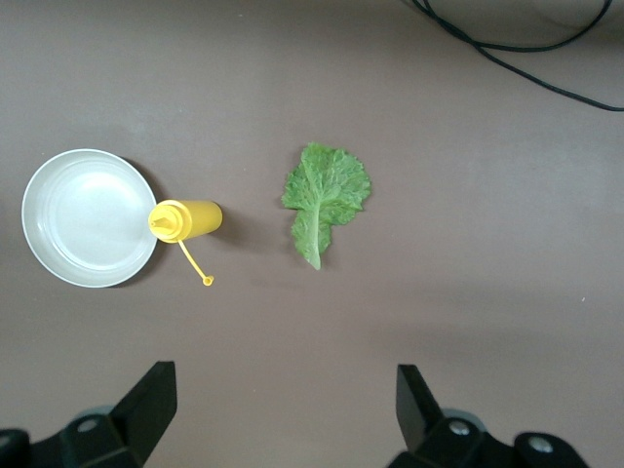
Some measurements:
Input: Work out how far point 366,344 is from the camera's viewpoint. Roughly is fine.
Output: 570 millimeters
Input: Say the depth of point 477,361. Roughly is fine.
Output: 568 millimeters
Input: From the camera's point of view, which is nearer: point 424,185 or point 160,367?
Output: point 160,367
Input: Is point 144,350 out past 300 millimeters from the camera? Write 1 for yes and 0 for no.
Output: 1
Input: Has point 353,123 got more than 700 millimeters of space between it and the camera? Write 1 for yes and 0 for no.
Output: 0
